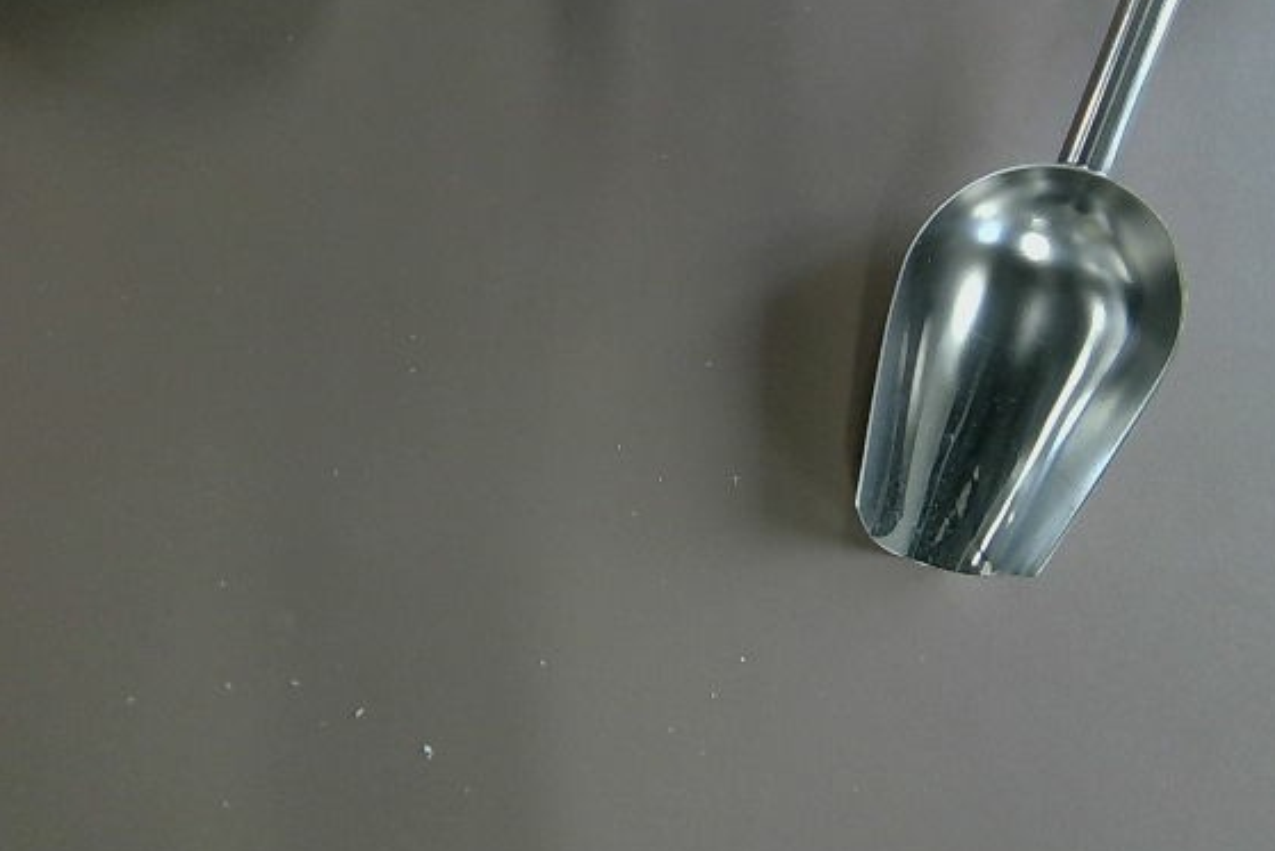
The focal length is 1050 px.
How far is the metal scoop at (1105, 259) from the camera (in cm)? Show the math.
Real size ≈ 8.0 cm
Endpoints: (965, 189), (1182, 297)
Size in pixels = √((1182 − 965)² + (297 − 189)²) = 242 px
Depth = focal length × real size / size in pixels = 1050 × 8.0 / 242 = 34.7 cm
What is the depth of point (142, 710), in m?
0.360
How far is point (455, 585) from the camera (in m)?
0.371
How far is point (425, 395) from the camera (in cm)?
37.4
